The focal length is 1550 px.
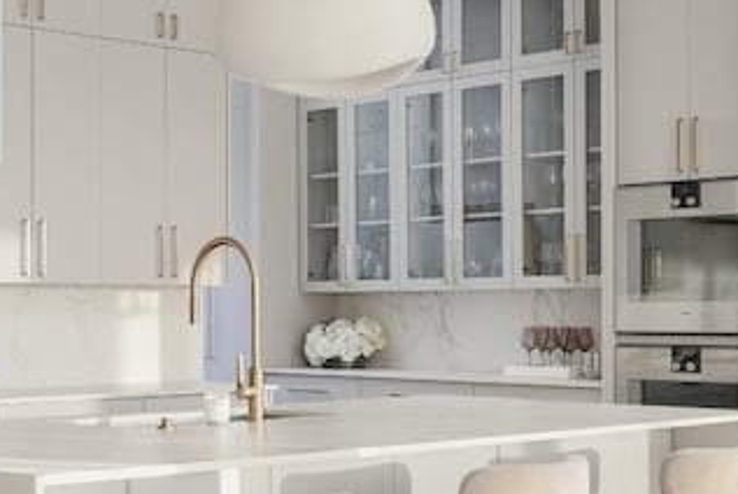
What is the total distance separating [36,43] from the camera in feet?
19.5

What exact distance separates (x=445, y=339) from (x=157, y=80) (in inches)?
90.2

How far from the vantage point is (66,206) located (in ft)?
19.8

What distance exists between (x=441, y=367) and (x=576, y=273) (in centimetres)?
128

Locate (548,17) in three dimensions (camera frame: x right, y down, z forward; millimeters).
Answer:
(796, -1021, 7041)

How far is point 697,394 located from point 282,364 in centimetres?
258

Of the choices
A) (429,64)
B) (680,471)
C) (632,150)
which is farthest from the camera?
(429,64)

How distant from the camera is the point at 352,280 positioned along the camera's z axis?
25.7 feet

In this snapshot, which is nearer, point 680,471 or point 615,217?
point 680,471

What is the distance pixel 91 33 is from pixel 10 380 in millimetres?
1423

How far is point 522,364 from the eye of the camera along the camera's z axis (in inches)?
295

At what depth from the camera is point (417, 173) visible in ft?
24.9

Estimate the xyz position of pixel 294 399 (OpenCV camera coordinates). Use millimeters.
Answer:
(-373, 764, 7753)

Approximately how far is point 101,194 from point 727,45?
2.50 metres

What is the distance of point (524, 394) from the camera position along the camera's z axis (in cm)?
674

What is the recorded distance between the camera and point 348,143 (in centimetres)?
792

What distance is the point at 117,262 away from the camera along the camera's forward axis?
20.3ft

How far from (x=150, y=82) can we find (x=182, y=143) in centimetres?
29

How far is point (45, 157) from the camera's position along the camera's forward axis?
597 cm

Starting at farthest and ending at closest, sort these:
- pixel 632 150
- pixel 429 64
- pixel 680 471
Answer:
pixel 429 64
pixel 632 150
pixel 680 471

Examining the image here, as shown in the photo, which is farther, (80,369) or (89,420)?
(80,369)

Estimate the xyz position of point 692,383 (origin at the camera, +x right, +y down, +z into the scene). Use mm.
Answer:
(1251, 529, 6091)

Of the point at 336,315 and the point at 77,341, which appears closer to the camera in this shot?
the point at 77,341
